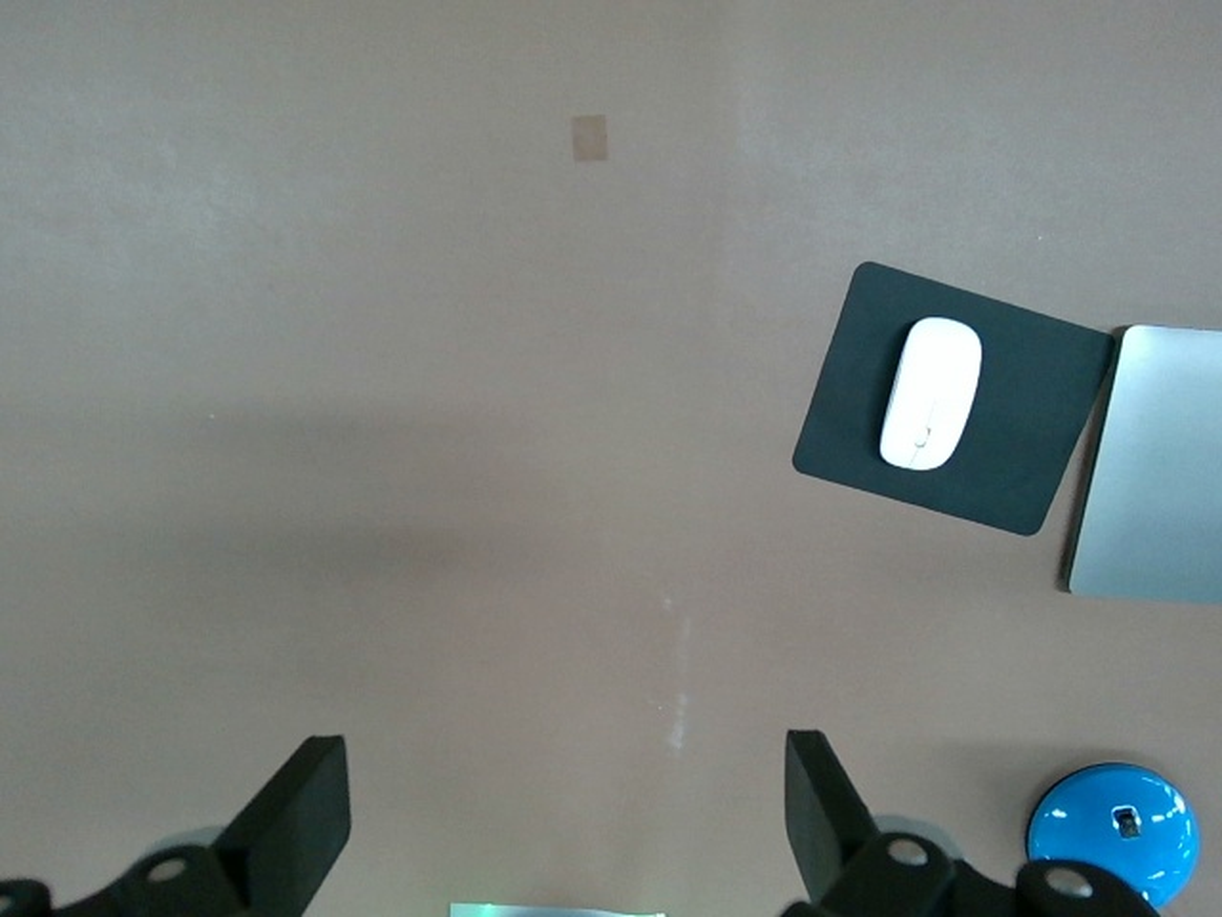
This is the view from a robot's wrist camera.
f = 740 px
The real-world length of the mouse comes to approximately 11.0 centimetres.
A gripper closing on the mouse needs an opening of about 5.7 centimetres.
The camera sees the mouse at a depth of 52.8 centimetres.
